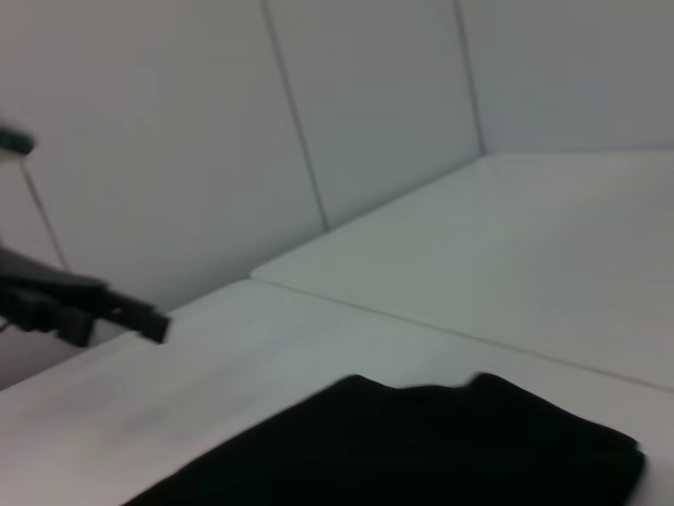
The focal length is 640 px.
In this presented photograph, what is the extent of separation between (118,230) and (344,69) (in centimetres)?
43.5

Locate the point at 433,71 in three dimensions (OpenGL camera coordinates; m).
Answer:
(0.158, 0.322, -1.125)

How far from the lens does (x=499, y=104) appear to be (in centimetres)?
115.2

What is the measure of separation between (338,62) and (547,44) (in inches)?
13.56

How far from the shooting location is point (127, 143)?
2.707 ft

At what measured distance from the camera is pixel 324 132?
1.008 metres

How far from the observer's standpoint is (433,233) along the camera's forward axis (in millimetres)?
889

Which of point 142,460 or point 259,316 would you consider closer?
point 142,460

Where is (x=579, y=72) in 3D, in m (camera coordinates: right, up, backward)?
(0.378, 0.292, -1.030)

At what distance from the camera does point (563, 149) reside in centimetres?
110.1

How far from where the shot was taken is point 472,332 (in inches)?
23.32

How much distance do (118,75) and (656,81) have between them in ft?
2.494

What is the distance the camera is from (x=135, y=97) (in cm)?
82.4

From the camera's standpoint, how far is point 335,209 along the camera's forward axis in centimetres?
104.5

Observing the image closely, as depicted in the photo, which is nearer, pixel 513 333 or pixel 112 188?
pixel 513 333

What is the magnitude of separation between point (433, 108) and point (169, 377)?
2.291 feet

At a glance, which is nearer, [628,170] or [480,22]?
[628,170]

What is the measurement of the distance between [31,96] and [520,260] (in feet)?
1.956

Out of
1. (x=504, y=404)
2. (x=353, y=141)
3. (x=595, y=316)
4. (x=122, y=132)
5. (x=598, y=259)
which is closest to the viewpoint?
(x=504, y=404)

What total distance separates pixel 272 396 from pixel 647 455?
12.14 inches

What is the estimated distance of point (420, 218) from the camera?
0.969 m

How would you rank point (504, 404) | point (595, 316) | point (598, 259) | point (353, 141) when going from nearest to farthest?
point (504, 404)
point (595, 316)
point (598, 259)
point (353, 141)

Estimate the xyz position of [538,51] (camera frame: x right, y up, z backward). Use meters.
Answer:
(0.322, 0.336, -1.062)
